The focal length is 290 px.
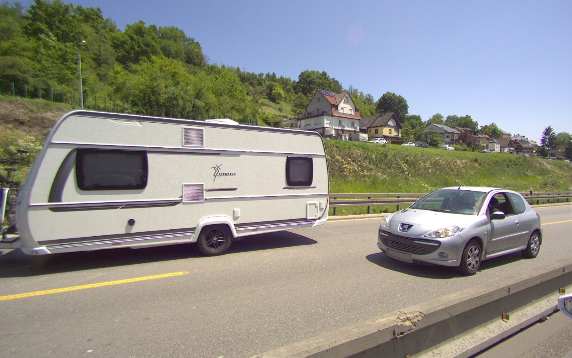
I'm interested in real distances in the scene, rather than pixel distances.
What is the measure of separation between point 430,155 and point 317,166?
44.6m

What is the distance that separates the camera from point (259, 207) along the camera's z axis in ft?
20.2

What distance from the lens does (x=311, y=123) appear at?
67025 millimetres

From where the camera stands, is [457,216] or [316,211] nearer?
[457,216]

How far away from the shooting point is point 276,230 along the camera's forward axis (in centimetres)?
642

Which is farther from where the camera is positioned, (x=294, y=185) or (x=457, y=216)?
(x=294, y=185)

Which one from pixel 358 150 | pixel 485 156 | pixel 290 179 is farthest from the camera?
pixel 485 156

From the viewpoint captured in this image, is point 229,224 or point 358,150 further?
point 358,150

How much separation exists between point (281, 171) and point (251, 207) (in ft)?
3.33

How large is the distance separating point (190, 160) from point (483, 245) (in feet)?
17.8

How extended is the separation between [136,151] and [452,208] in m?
6.06

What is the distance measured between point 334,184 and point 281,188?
1504mm

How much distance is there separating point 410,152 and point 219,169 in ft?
130

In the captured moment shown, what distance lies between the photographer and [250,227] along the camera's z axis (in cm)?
604

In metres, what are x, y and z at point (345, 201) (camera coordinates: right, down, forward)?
(1.43, 0.50, 7.38)

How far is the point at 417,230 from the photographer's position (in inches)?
233

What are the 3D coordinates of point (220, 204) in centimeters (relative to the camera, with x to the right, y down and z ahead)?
(-132, 44, 574)

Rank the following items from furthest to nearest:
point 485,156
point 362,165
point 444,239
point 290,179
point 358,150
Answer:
point 485,156, point 358,150, point 362,165, point 290,179, point 444,239

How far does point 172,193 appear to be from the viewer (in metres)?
5.28

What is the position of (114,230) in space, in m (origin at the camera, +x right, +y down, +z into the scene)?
(-2.84, 0.77, 4.81)

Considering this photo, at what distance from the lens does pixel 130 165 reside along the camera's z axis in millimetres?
4946

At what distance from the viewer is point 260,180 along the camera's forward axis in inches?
243

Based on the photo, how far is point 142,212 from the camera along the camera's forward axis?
5.04 meters
